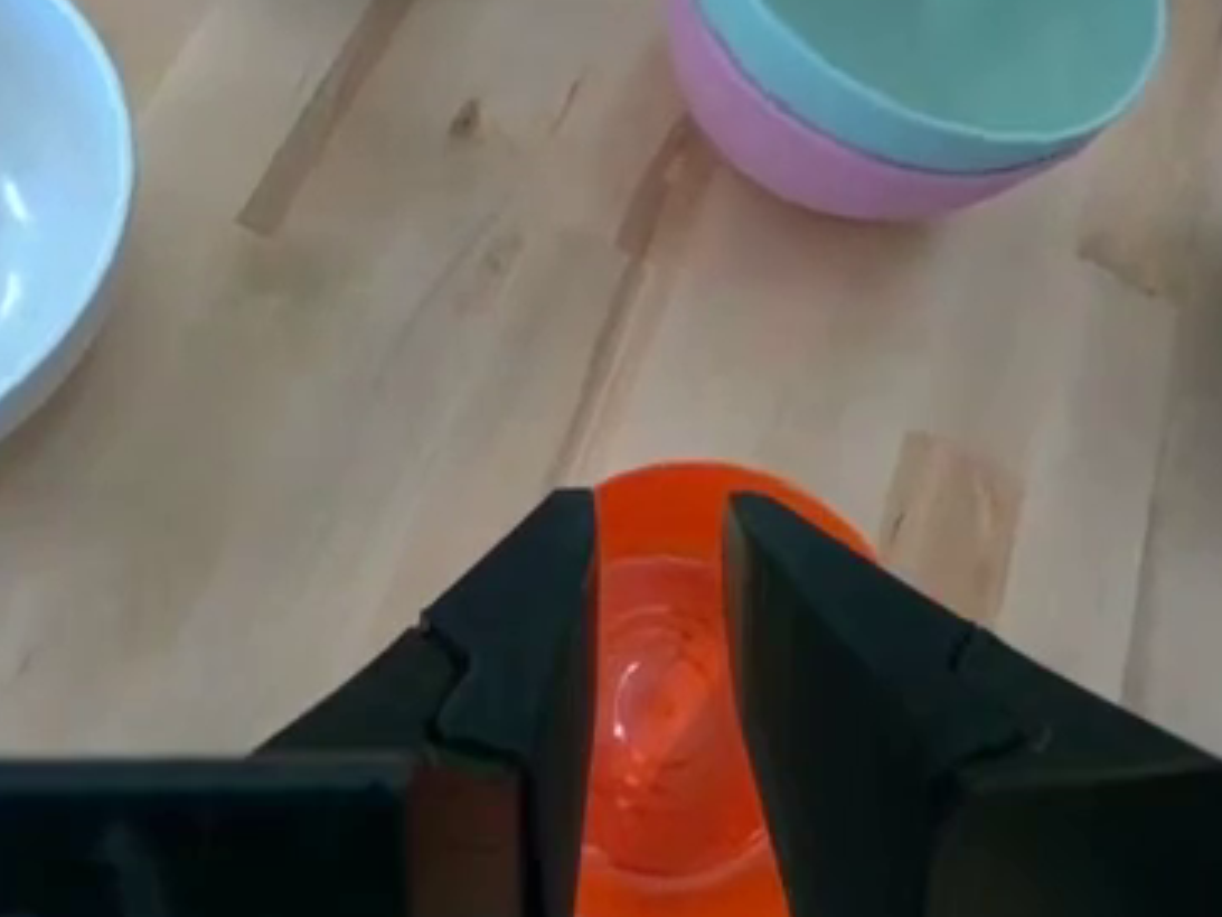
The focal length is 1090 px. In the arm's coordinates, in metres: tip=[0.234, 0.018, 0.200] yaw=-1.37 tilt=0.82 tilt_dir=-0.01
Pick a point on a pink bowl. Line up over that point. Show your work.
Pink bowl: pixel (804, 132)
Where the gripper would land: (439, 743)
Error right in the picture: about 0.090 m
Error up in the picture: about 0.160 m
Picture right, in the arm's axes = (cos(yaw), sin(yaw)) = (cos(-1.37), sin(-1.37)) = (0.199, -0.980)
Picture up, in the arm's axes = (-sin(yaw), cos(yaw)) = (0.980, 0.199)
Move = error right * picture right + error up * picture up = 0.090 * (0.199, -0.980) + 0.160 * (0.980, 0.199) = (0.175, -0.056) m
New position = tip + move = (0.234, 0.018) + (0.175, -0.056) = (0.409, -0.038) m
Distance to move = sqrt(0.175^2 + (-0.056)^2) = 0.184 m
Lined up to begin with (within 0.02 m)? 0.184 >= 0.02, so no
